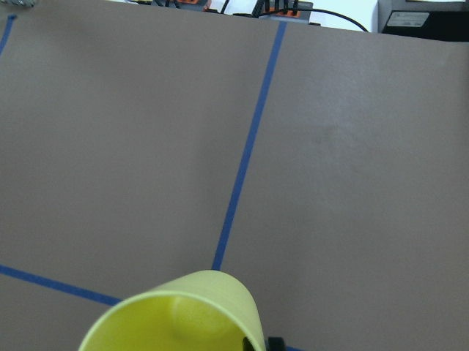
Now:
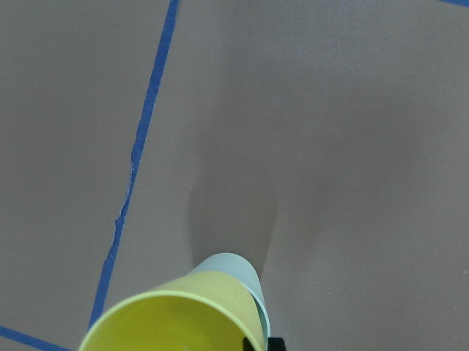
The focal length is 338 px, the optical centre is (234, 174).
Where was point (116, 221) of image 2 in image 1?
out of view
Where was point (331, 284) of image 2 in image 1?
out of view
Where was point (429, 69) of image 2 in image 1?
out of view
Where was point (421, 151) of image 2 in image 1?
out of view
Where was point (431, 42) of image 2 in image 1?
out of view
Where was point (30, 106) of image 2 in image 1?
out of view
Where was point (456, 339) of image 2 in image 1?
out of view
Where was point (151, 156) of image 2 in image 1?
out of view
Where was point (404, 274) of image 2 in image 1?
out of view
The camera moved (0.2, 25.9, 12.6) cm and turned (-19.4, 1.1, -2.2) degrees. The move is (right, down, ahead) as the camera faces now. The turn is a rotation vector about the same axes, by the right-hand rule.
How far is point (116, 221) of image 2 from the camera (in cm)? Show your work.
In image 1: out of view, so can't triangulate
Depth by eye: about 31.2 cm
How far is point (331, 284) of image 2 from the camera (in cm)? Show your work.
In image 1: out of view, so can't triangulate
Depth by eye: about 29.8 cm
